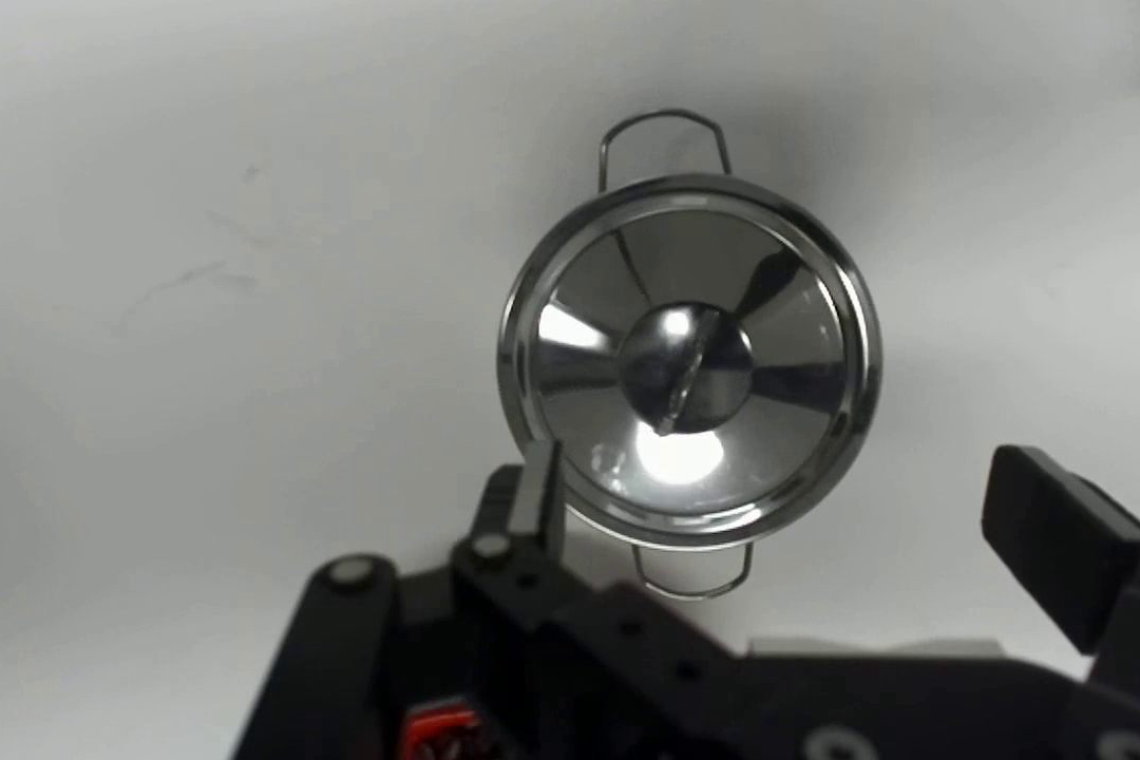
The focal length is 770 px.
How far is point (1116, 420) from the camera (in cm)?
27.3
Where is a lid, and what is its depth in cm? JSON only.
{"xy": [584, 422], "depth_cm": 20.9}
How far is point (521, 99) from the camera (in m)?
0.262
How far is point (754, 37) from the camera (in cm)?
25.5
